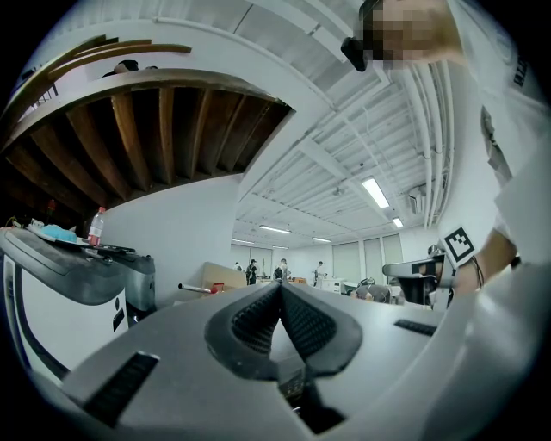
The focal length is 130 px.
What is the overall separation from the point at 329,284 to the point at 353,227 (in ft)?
9.013

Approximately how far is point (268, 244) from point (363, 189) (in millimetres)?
3980

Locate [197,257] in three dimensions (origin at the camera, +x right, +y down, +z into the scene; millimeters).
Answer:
(-963, 456, 1381)

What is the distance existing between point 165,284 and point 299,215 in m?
3.209

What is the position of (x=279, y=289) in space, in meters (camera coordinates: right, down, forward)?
(0.001, 0.059, 0.101)

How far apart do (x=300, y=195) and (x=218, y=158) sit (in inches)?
71.94

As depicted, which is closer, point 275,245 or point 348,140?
point 348,140

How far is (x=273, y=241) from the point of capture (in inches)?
202.37

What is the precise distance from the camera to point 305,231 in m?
4.758

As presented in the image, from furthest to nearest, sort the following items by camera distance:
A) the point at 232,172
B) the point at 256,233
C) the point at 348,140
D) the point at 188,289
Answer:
the point at 256,233 → the point at 232,172 → the point at 348,140 → the point at 188,289

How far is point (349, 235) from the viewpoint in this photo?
4614 mm

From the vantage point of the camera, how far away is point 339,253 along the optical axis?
513.2cm

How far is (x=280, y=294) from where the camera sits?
10.0 cm

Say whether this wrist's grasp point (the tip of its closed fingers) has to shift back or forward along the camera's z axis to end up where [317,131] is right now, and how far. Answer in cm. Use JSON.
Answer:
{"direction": "forward", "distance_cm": 96.5}

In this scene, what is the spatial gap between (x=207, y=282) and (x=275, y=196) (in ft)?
7.006

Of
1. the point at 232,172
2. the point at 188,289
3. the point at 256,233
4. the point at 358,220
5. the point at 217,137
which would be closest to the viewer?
the point at 188,289

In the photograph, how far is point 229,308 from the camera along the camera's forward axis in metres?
0.061

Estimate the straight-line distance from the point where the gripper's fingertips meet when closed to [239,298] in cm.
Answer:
4.9

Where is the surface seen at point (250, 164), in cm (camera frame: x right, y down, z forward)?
(-39.0, -76.4, 172.2)

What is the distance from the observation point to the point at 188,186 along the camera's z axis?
56.04 inches

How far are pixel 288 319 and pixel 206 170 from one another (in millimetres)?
1834

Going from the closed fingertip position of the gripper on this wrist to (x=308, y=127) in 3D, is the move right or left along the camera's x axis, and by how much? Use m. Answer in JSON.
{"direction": "right", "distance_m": 0.280}

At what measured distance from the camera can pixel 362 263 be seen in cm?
441.4

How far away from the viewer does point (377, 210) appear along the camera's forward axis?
2661 millimetres

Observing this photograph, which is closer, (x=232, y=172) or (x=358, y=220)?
(x=232, y=172)

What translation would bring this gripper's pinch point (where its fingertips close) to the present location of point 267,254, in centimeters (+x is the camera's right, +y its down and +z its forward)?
(-44.6, 142.1, 517.3)
